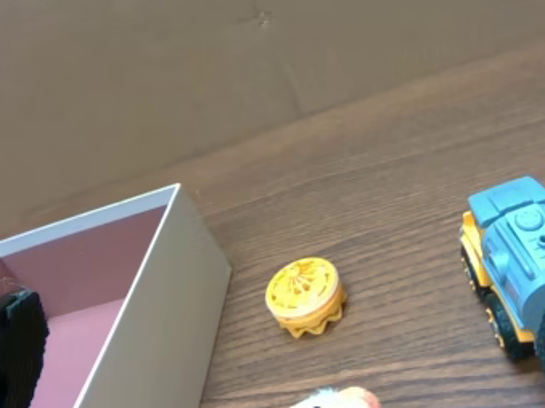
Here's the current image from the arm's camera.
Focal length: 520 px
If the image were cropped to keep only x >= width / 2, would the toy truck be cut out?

no

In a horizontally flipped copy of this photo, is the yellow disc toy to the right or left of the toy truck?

right

